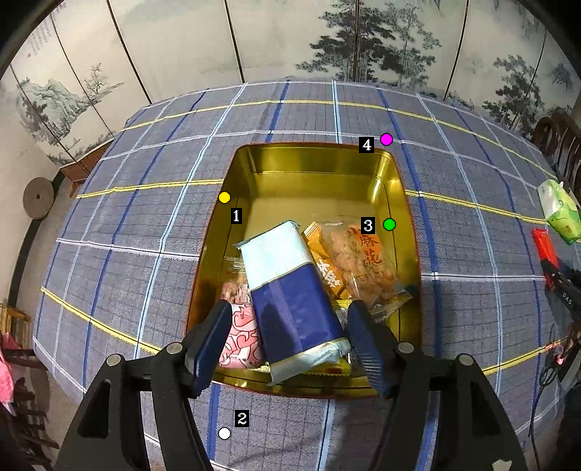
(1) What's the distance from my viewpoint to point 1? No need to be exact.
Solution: 0.21 m
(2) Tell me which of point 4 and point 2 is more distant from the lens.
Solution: point 4
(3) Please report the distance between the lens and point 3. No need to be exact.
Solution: 0.23 m
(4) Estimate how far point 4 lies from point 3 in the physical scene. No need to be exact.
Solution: 0.16 m
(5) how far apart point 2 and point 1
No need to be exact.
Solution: 0.23 m
